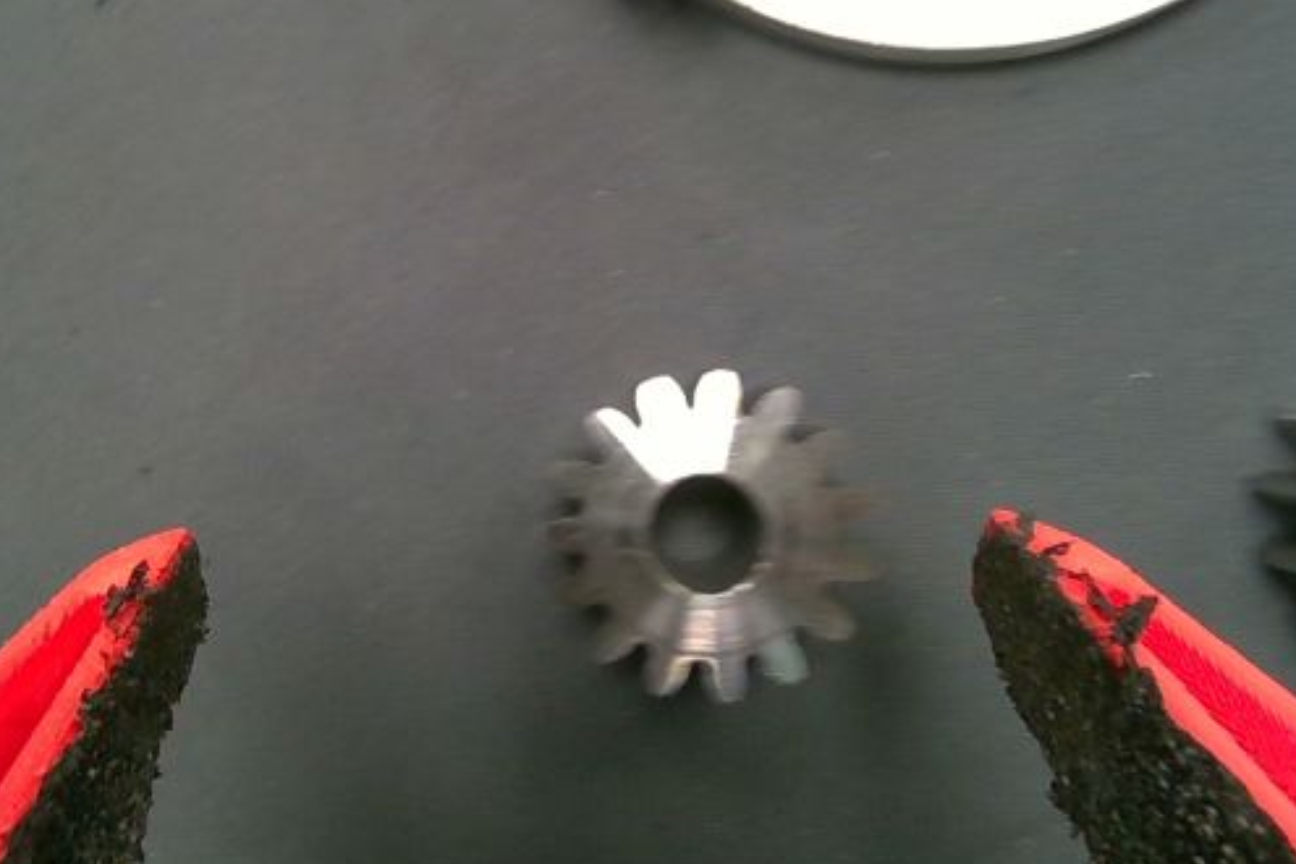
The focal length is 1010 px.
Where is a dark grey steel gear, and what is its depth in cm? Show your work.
Location: (705, 535)
Edges: (672, 379), (748, 670)
Apparent span = sqrt((748 - 672)^2 + (670 - 379)^2) = 301 px
Real span: about 3.7 cm
Distance = focal length * real span / apparent span = 1010 * 3.7 / 301 = 12.4 cm
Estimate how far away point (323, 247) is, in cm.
15.3
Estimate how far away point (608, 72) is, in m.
0.153
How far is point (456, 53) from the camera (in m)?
0.154
